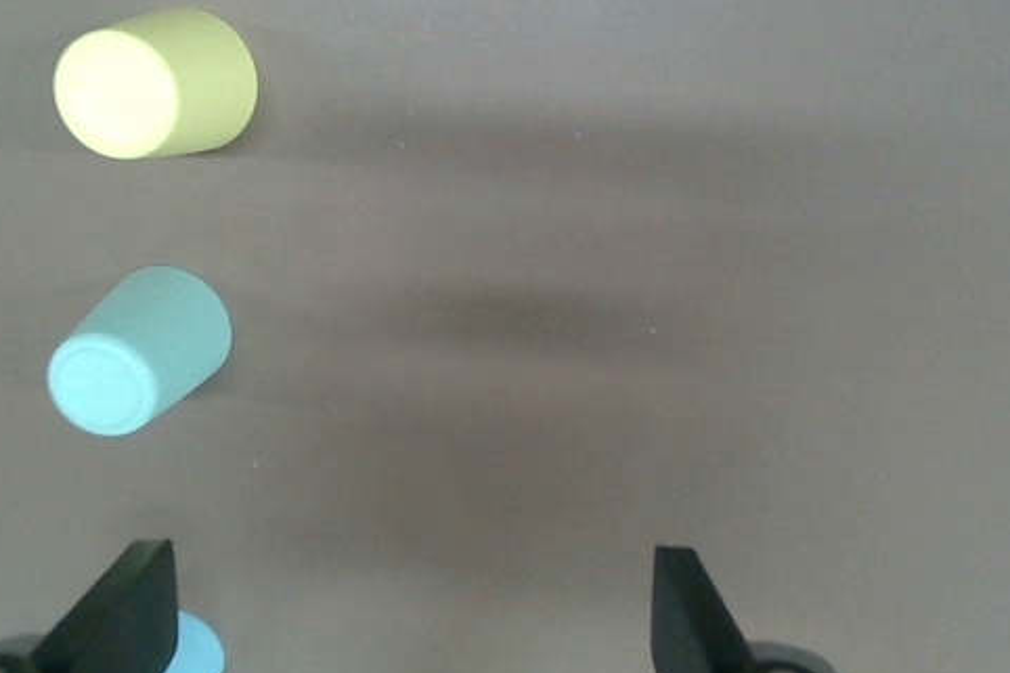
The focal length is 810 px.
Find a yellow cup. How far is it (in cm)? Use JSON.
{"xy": [162, 82], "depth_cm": 35.1}
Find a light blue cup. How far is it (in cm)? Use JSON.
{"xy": [158, 338], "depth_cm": 41.6}
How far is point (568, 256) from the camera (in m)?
0.45
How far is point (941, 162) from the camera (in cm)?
41.9
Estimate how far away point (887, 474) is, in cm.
47.5
